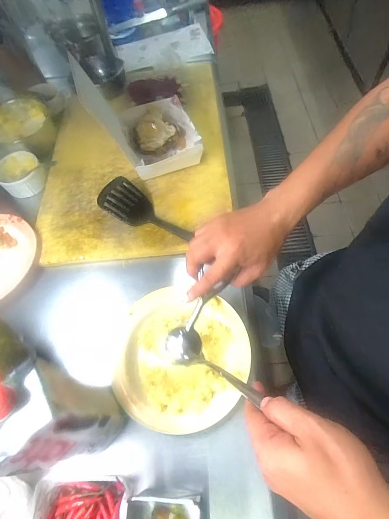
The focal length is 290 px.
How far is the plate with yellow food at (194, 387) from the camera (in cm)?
43.8
